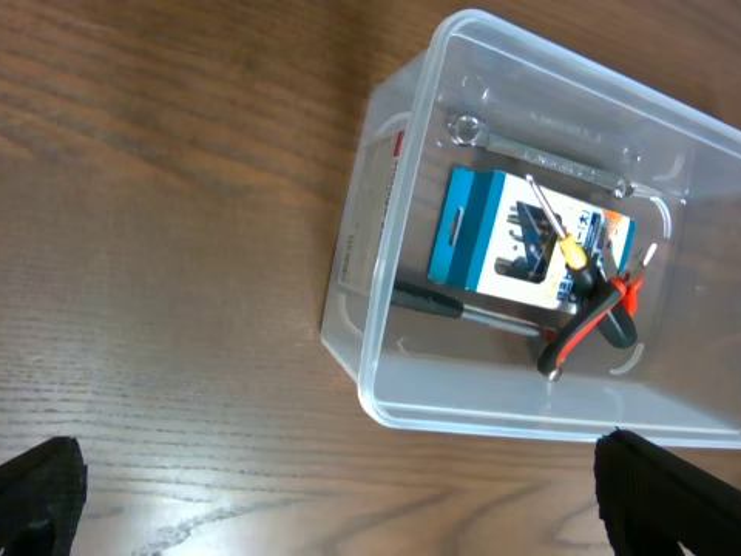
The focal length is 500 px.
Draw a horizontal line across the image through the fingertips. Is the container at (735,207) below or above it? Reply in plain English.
In the image, the container at (735,207) is above the fingertips.
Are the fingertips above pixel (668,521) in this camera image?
Yes.
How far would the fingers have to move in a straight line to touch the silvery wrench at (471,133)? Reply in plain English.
Looks like 11.0 inches.
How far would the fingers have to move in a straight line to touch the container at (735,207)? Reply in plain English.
Looks like 15.9 inches.
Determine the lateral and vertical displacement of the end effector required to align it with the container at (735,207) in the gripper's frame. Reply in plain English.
Shift 11.1 inches to the right and 1.7 inches down.
